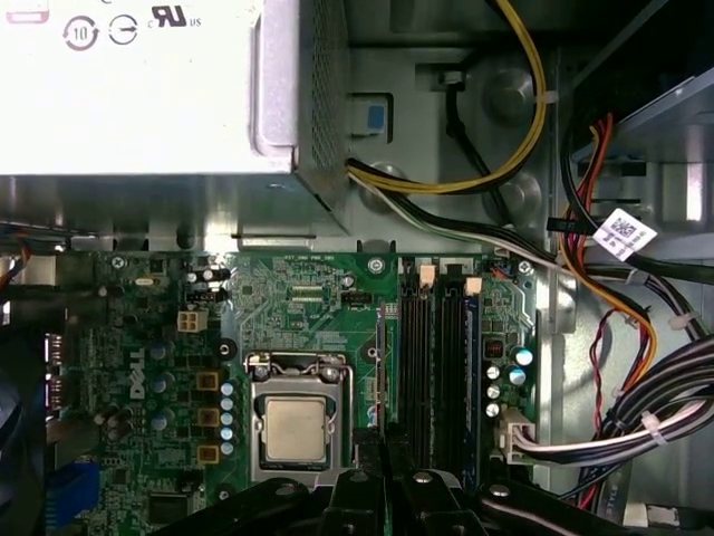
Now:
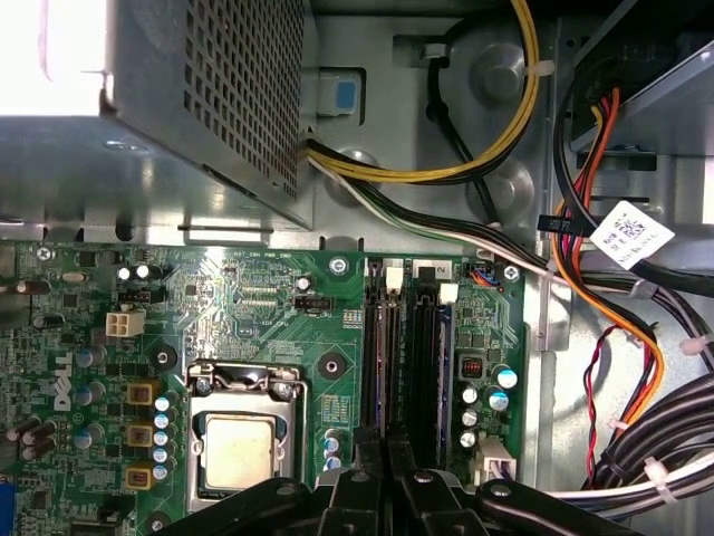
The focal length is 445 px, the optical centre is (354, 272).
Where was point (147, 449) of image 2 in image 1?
[214, 429]
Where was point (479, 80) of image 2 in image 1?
[491, 101]
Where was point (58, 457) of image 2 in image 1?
[135, 438]
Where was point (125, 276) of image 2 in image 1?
[193, 279]
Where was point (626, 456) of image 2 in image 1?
[626, 412]
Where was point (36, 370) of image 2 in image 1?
[113, 364]
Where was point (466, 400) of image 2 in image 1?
[490, 376]
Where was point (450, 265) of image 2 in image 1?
[471, 262]
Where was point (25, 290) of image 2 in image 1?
[105, 295]
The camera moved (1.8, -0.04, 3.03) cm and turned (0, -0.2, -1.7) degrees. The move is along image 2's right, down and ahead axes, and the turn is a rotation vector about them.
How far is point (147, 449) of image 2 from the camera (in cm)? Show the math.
Match in image 1: (214, 429)
Lens distortion: small
With the camera's turn undone = (214, 429) rotated by (0, 0.2, 1.7) degrees = (211, 425)
Disparity in x = 211 - 147 = 64 px
Pixels from centre = 211 - 354 = -143 px
Depth = (focal length * move right - pixels from centre * move ahead) / disparity = (445 * 1.8 - (-143) * 3.03) / 64 = (801 - (-433.29)) / 64 = 1234.29 / 64 = 19.3 cm
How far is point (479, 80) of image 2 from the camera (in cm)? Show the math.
Match in image 1: (491, 101)
Lens distortion: small
With the camera's turn undone = (491, 101) rotated by (0, 0.2, 1.7) degrees = (498, 105)
Disparity in y = 105 - 80 = 25 px
Pixels from centre = 105 - 272 = -167 px
Depth = (focal length * move down - pixels from centre * move ahead) / disparity = (445 * (-0.04) - (-167) * 3.03) / 25 = (-17.8 - (-506.01)) / 25 = 488.21 / 25 = 19.5 cm
